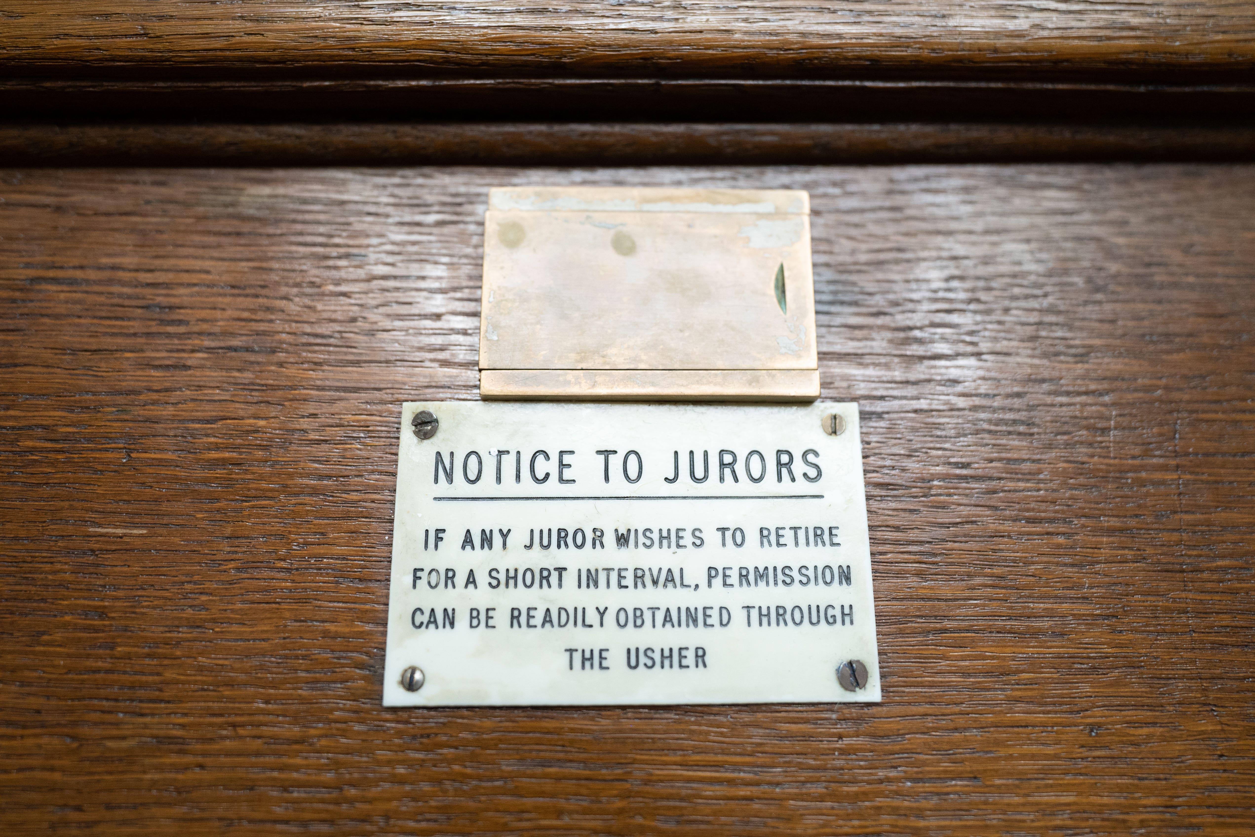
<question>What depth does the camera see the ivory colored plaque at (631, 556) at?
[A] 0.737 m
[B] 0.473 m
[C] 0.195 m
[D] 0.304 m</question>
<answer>C</answer>
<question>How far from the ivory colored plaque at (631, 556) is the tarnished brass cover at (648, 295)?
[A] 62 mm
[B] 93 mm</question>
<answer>A</answer>
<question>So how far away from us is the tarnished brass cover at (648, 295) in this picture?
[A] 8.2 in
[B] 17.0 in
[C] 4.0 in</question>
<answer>A</answer>
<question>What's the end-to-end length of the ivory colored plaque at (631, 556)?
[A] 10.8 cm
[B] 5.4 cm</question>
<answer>A</answer>
